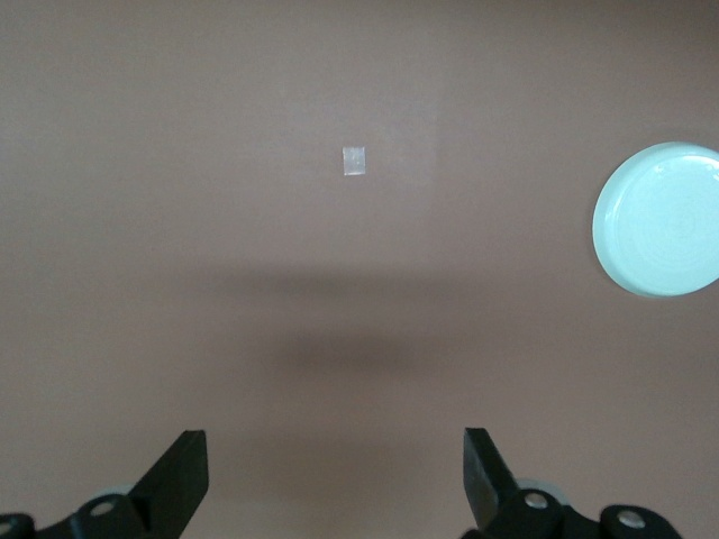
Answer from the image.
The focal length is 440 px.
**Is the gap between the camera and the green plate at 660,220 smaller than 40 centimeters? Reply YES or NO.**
NO.

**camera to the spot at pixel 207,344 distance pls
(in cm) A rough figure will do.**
52 centimeters.

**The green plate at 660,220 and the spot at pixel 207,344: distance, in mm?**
540 millimeters.

